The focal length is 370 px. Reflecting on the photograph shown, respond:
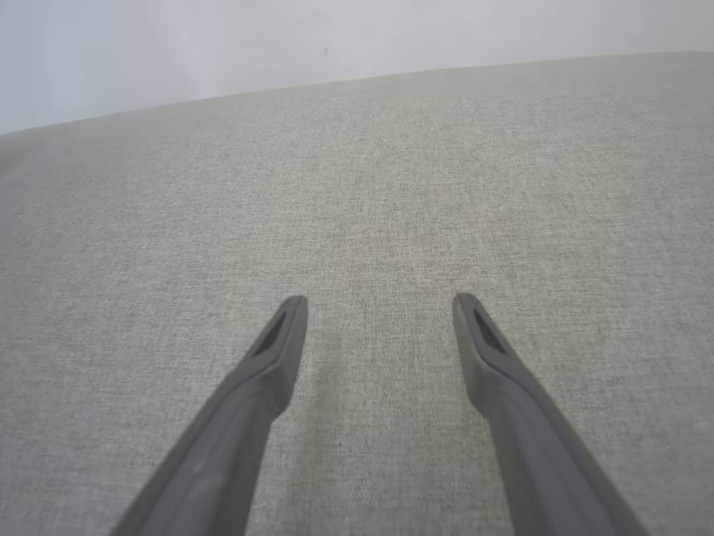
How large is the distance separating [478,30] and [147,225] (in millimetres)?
511

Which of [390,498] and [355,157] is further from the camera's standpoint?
[355,157]

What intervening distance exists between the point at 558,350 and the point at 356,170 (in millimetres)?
149

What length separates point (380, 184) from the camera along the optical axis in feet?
0.672

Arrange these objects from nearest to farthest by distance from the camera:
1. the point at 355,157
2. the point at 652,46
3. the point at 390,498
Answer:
the point at 390,498, the point at 355,157, the point at 652,46

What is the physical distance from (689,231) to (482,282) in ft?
0.316

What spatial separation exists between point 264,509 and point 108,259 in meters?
0.156

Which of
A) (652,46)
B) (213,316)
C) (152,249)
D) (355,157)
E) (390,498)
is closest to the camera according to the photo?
(390,498)

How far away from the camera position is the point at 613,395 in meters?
0.108

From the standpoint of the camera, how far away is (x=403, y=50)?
54.1 centimetres

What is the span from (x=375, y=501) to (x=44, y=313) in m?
0.179

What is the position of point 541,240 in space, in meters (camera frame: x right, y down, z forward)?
(0.083, -0.012, 0.156)

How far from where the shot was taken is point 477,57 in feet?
1.741

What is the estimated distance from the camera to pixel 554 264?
5.74 inches

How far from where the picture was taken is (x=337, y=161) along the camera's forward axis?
0.757 ft

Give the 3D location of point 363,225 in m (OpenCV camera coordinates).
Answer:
(0.004, -0.021, 0.182)

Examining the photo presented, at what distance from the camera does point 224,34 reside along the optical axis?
56.3 cm

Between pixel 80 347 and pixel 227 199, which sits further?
pixel 227 199

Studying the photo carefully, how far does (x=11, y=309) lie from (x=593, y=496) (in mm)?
250

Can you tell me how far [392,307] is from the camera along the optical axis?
0.482 feet

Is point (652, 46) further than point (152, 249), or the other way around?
point (652, 46)

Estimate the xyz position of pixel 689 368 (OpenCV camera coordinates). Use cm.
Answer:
(11.2, 3.4, 10.8)

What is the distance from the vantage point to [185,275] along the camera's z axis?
18.1 centimetres
